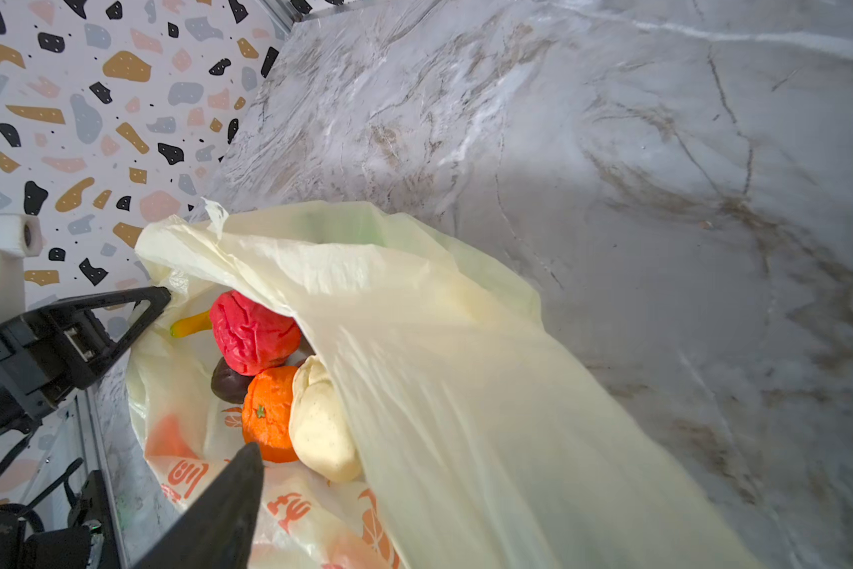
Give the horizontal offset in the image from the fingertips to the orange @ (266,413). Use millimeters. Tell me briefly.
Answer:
Probably 85 millimeters to the left.
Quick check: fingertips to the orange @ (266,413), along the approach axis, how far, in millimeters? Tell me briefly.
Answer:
Something like 112 millimeters.
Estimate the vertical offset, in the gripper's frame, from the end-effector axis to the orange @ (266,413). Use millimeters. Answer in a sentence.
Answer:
Move 111 millimeters down.
